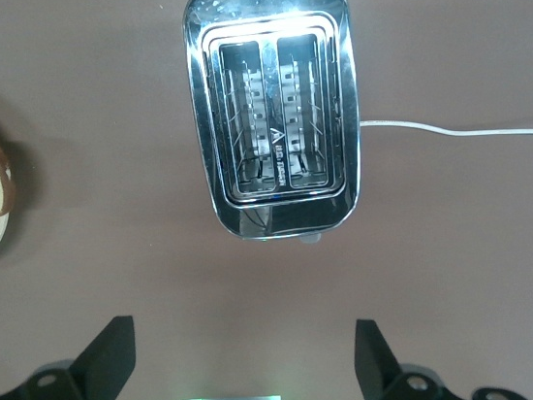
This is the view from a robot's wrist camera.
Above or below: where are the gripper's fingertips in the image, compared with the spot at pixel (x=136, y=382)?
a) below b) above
b) above
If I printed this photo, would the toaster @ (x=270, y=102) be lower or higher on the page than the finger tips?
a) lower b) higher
b) higher
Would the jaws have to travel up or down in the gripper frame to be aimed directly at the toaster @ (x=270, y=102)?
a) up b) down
a) up
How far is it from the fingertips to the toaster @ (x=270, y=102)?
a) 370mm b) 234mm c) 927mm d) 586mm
b) 234mm
